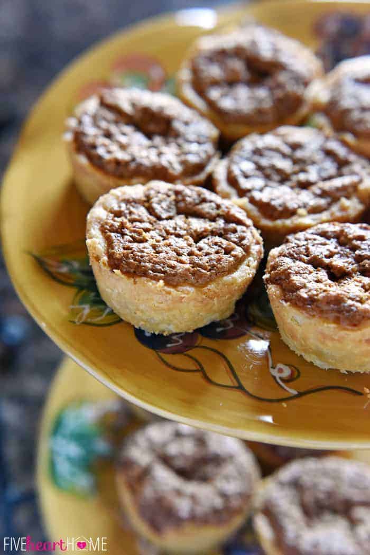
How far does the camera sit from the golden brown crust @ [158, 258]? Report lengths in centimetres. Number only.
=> 26.7
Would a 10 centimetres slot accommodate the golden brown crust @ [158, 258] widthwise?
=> yes
